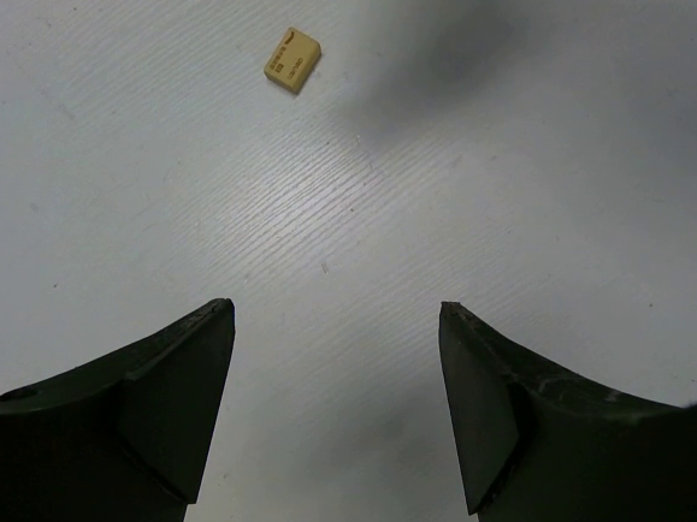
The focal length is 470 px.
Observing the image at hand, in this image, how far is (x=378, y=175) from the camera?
29.4 cm

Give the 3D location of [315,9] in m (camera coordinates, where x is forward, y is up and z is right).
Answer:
(0.299, 0.161, -0.021)

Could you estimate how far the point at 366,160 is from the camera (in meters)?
0.295

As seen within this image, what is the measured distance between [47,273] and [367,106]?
0.755 feet

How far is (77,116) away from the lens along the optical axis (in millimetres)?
303

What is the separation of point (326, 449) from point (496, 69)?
0.849 feet

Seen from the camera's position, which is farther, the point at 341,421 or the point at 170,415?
the point at 341,421

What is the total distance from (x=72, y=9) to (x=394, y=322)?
29.1 cm

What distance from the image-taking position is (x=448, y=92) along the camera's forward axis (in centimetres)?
29.4

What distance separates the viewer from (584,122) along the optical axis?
0.952 feet

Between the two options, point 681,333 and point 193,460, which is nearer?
point 193,460

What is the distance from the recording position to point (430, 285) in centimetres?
29.1

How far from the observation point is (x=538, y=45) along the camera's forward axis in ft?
0.960

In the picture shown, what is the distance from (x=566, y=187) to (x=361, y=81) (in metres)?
0.143

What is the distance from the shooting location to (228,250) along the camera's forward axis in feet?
0.973

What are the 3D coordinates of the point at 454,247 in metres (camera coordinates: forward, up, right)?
(0.291, 0.009, 0.065)

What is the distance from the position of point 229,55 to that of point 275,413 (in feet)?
0.747

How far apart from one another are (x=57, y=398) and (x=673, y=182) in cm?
33.3

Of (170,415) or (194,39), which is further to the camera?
(194,39)

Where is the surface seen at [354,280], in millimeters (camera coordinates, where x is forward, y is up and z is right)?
(293, -12, 4)

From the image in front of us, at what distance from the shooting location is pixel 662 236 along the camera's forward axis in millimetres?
286
